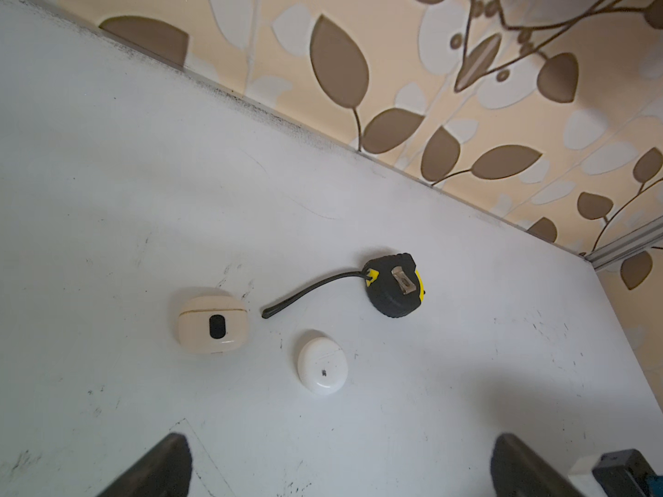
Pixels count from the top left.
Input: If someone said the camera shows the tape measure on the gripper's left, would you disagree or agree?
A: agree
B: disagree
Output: B
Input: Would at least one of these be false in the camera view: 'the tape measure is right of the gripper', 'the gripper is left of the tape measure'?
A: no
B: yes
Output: A
